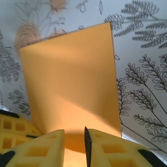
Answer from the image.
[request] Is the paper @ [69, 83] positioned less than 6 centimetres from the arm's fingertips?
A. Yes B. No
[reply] A. Yes
